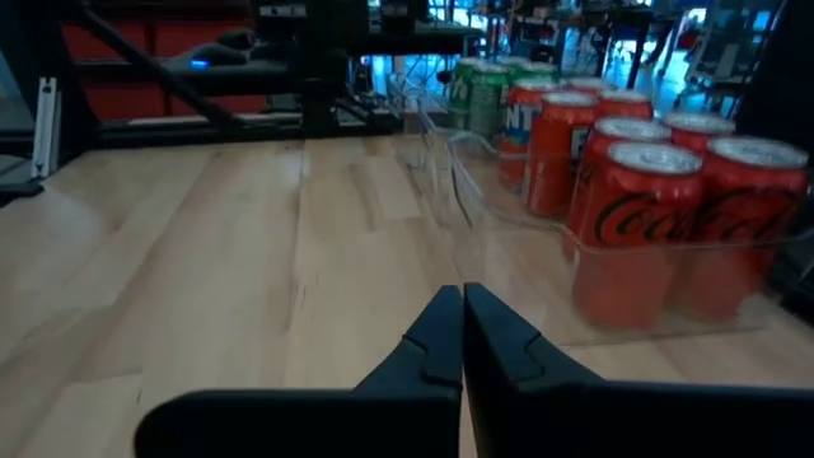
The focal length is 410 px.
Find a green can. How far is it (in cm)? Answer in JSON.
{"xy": [490, 84], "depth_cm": 55.3}
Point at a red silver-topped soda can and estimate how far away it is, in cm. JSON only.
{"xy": [696, 127], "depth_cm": 32.3}
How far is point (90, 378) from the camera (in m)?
0.261
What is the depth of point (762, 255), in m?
0.276
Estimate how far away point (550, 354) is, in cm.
6.8
